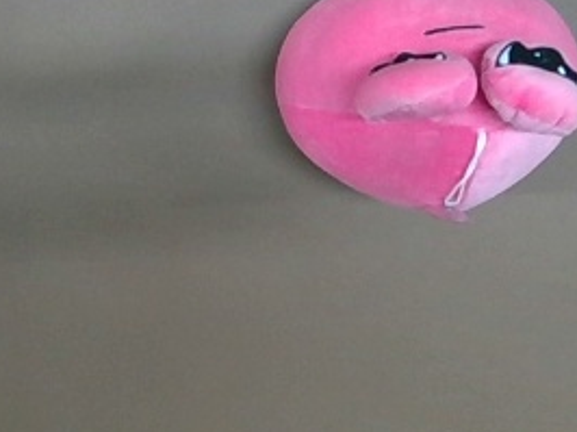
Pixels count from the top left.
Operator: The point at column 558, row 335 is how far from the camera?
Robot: It's about 66.1 centimetres away.
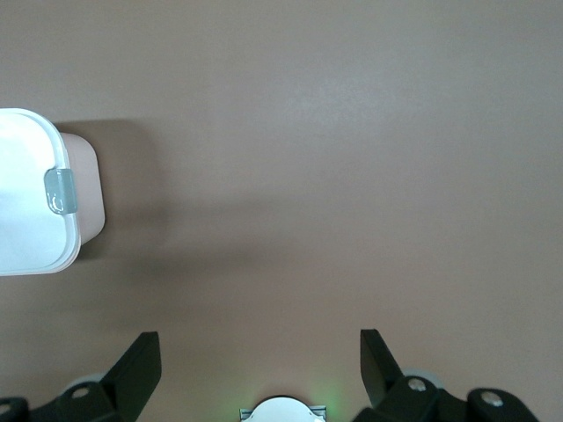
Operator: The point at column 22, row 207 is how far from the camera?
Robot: It's about 49.0 centimetres away.
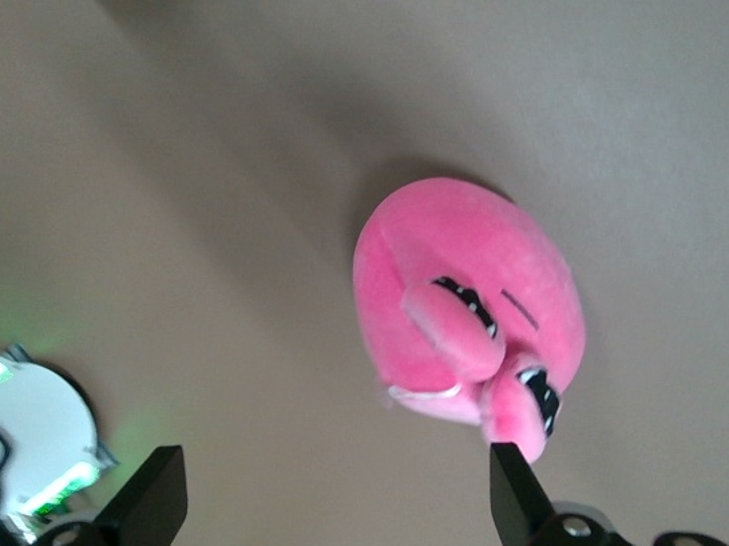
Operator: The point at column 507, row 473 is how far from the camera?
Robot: It's about 13.3 centimetres away.
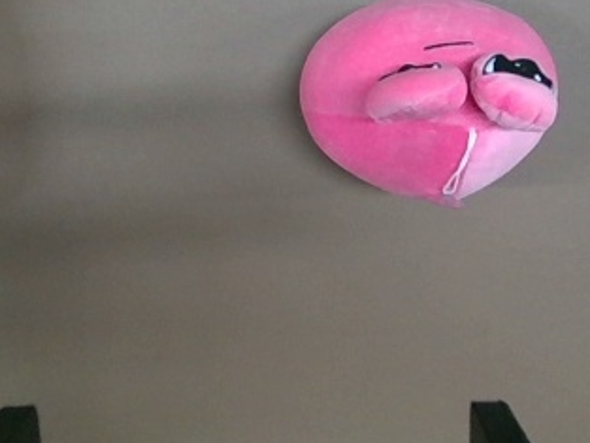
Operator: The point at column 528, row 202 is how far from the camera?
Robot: It's about 63.6 centimetres away.
